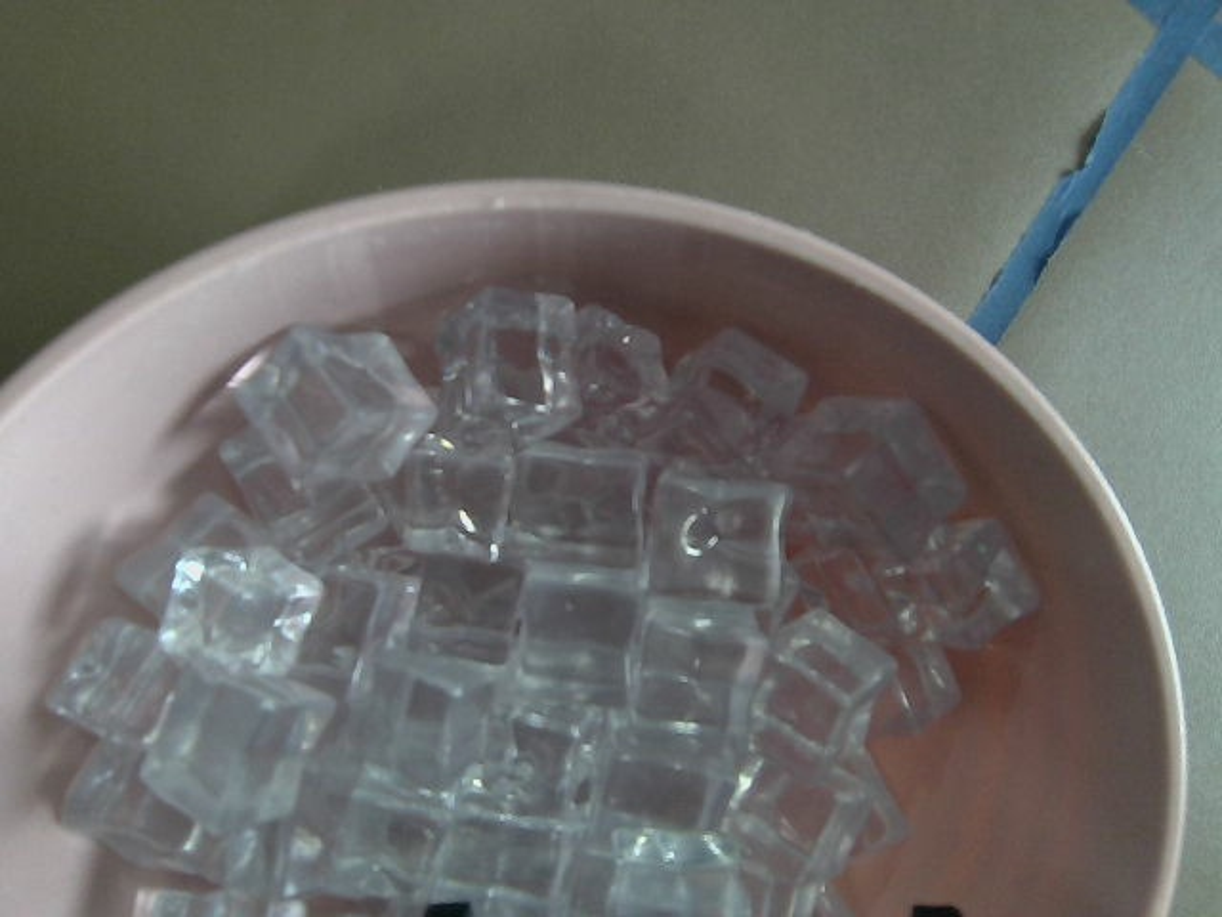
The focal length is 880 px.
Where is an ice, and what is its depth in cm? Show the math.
Pixel: (111, 692)
Edges: (91, 730), (146, 629)
Span in pixels = √((146 - 91)² + (730 - 629)²) = 115 px
True span ≈ 2.0 cm
Depth = focal length · true span / span in pixels = 880 · 2.0 / 115 = 15.3 cm
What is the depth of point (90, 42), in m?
0.193
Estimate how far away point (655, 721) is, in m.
0.165
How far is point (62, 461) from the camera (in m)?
0.129
